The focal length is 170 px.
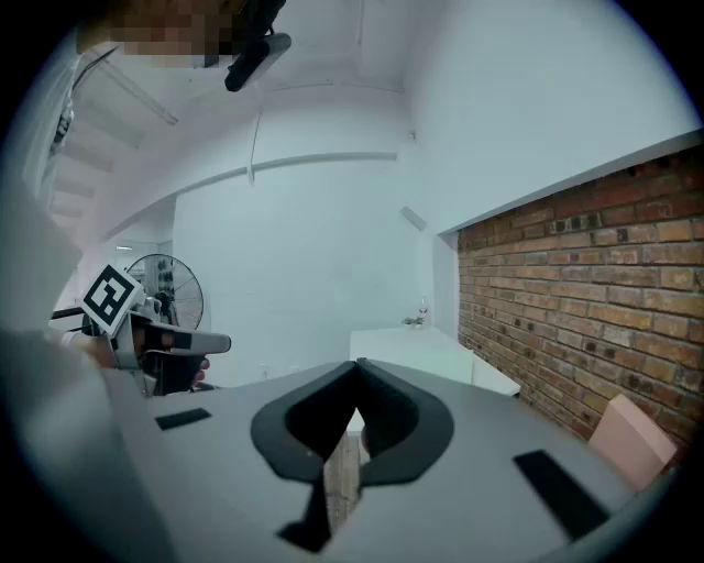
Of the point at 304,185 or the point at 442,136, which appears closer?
the point at 442,136

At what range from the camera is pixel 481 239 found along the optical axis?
84.2 centimetres

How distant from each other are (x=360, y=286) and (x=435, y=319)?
61.4 cm

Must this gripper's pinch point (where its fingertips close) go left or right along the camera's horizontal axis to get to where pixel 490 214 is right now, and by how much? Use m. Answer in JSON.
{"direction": "right", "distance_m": 0.670}

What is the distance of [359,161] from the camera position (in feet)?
4.104

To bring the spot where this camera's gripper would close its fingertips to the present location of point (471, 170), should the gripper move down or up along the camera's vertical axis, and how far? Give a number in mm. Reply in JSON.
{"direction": "up", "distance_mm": 601}

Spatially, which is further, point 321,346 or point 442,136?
point 321,346

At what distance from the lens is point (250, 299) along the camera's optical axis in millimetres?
1270

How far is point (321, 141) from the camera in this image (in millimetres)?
1178

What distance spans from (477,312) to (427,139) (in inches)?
51.84

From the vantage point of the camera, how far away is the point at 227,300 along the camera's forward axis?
1.272 metres

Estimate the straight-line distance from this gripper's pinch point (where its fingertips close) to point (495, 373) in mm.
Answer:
758

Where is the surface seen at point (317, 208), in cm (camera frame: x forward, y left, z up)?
(125.8, 28.8, 56.2)

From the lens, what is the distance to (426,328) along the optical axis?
3.613ft

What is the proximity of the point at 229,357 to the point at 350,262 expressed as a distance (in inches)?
57.38

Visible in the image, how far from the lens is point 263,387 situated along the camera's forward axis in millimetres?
67

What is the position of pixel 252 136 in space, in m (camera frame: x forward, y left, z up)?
(1.167, 0.974, 1.371)

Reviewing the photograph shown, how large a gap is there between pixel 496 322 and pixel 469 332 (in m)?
0.276

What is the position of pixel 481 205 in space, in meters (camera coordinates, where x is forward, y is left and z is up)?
(0.641, -0.610, 0.351)

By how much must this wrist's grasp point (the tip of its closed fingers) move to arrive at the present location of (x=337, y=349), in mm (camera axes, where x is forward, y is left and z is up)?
(1161, 122, -513)

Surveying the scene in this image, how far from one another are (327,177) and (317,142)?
35.0cm

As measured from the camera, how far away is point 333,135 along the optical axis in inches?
46.40

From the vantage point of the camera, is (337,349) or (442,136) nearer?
(442,136)

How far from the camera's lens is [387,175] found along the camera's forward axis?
49.52 inches

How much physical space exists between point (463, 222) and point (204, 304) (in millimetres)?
2177
